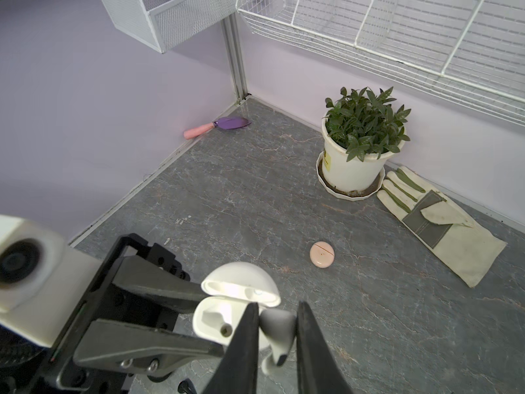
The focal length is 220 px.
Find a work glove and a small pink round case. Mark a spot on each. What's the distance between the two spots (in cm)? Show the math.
Work glove: pixel (435, 218), depth ≈ 48.2 cm
Small pink round case: pixel (322, 254), depth ≈ 44.5 cm
Difference in the image plane ≈ 26.2 cm
Depth difference = 48.2 - 44.5 = 3.7 cm
Total distance = sqrt(difference in the image plane^2 + depth difference^2) = sqrt(26.2^2 + 3.7^2) = 26.5 cm
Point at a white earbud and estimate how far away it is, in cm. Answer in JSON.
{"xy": [278, 332], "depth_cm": 8.4}
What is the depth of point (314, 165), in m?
0.590
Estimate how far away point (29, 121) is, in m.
0.399
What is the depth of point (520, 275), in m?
0.427
